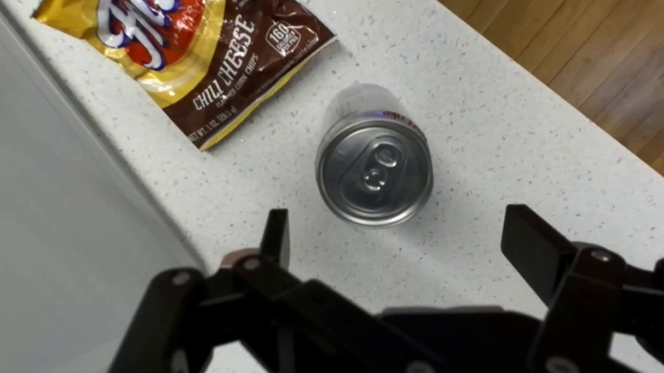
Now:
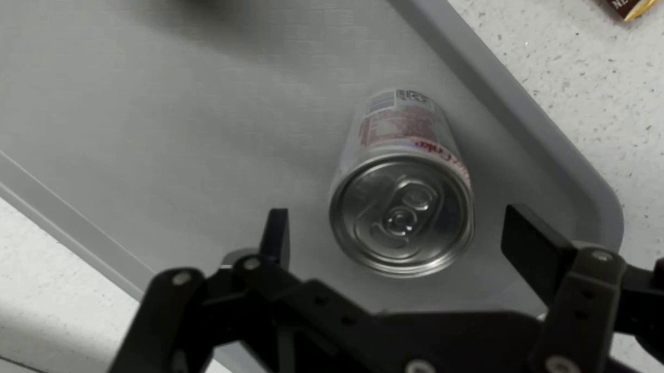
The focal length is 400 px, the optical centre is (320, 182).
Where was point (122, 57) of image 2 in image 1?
out of view
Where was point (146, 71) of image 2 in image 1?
out of view
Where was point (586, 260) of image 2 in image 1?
on the gripper
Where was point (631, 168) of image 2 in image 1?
[204, 228]
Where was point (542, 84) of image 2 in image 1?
[138, 155]
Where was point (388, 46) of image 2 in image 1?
[21, 97]
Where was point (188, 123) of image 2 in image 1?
out of view
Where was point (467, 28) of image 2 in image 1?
[81, 101]
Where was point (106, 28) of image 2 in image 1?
out of view
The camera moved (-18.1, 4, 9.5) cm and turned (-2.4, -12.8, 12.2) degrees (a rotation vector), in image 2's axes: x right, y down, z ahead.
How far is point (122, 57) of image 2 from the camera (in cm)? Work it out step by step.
In image 1: out of view, so can't triangulate
Depth by eye: about 23.8 cm
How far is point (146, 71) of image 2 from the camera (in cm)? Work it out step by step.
In image 1: out of view, so can't triangulate
Depth by eye: about 24.0 cm
